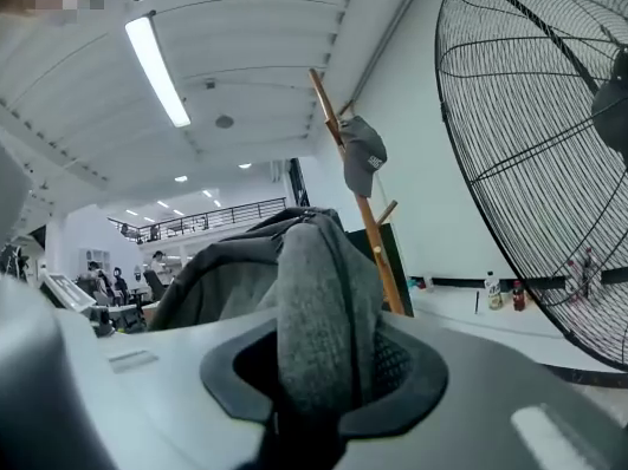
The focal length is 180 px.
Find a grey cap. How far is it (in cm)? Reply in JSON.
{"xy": [362, 154], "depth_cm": 48.2}
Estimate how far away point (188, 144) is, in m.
2.048
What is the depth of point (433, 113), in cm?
104.6
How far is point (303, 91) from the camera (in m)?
1.936
